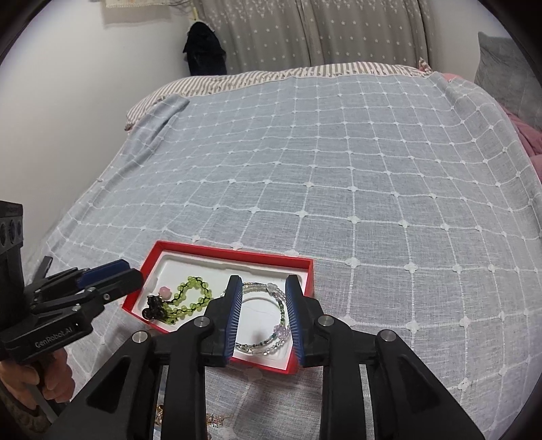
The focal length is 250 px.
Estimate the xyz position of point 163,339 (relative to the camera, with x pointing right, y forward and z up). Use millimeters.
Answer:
(-34, 57, -37)

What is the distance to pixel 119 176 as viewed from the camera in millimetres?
568

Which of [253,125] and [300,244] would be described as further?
[253,125]

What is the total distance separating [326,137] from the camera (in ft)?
1.49

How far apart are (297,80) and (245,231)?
0.63 metres

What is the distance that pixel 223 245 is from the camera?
275mm

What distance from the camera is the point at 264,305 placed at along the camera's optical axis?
17.1cm

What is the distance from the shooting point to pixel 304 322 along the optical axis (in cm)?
6.5

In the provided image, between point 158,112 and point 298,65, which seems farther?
point 298,65

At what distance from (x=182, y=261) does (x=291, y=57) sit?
7.334 ft

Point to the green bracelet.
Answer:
[193,301]

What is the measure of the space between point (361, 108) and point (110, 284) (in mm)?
645

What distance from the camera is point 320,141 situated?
444mm

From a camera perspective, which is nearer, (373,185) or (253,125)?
(373,185)

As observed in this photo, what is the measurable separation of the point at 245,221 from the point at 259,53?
2226mm

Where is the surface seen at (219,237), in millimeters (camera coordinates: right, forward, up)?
(-62, 286, -11)

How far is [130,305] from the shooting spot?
181mm

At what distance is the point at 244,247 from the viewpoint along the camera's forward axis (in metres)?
0.26
